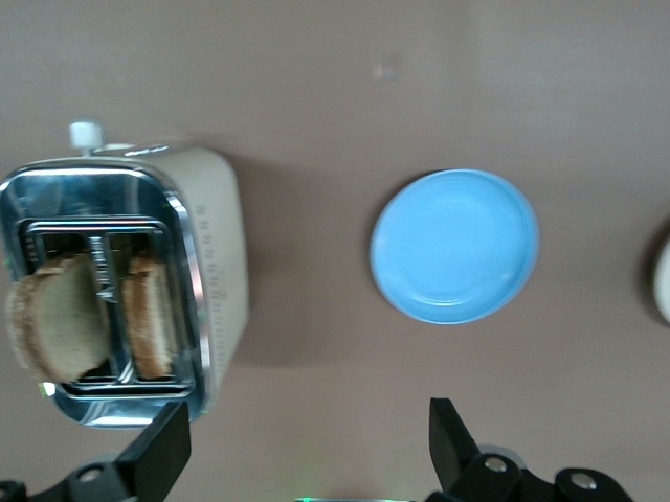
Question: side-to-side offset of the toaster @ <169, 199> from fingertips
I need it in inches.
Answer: Left: 4.7 inches

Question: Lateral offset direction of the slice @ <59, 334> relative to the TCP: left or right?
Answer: Left

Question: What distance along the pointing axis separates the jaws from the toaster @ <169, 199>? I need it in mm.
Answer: Roughly 153 millimeters

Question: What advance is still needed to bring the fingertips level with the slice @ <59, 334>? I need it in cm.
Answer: Roughly 15.2 centimeters

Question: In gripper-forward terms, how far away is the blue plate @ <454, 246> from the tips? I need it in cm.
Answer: Roughly 34.8 centimeters

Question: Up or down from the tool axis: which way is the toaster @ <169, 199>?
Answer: Up

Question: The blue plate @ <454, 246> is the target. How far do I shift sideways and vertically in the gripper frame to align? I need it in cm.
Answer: Right: 15.5 centimeters, up: 4.3 centimeters

